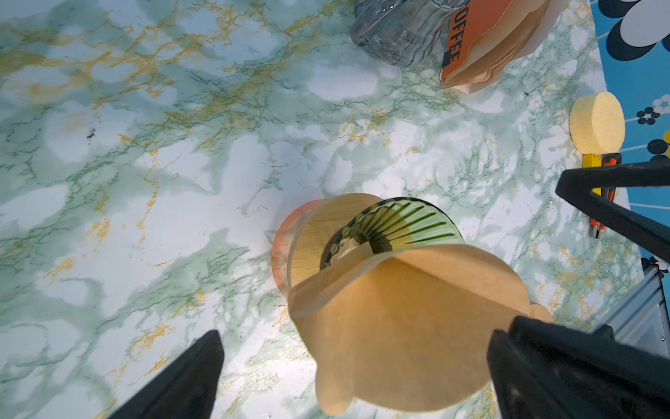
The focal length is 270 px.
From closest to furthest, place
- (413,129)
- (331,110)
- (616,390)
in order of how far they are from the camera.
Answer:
(616,390)
(331,110)
(413,129)

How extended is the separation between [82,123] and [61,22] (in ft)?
0.245

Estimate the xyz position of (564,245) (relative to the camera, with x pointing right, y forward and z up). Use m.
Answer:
(0.383, 0.433, -0.056)

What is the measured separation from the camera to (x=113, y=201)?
0.235m

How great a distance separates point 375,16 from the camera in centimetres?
23.1

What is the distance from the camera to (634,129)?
1.640ft

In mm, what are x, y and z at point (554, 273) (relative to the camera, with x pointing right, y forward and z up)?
(357, 425, -98)

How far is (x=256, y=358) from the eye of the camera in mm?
277

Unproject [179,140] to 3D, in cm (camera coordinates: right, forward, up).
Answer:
(-13.7, 24.8, 5.9)

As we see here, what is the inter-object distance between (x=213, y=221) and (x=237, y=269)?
0.048 meters

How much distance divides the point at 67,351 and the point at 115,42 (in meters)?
0.231

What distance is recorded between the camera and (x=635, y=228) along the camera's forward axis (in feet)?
0.421

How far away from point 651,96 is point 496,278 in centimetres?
65.6

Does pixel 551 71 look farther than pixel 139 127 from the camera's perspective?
Yes

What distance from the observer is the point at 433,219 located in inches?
6.11

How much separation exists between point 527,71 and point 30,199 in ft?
1.961

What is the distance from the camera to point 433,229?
16.1 centimetres

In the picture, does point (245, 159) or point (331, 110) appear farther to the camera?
point (331, 110)

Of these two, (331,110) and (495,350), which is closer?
(495,350)

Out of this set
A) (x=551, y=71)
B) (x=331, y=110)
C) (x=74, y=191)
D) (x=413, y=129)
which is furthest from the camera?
(x=551, y=71)

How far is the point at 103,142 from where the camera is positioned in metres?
0.231

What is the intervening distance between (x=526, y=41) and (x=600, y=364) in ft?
1.142

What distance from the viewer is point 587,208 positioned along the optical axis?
0.458 ft
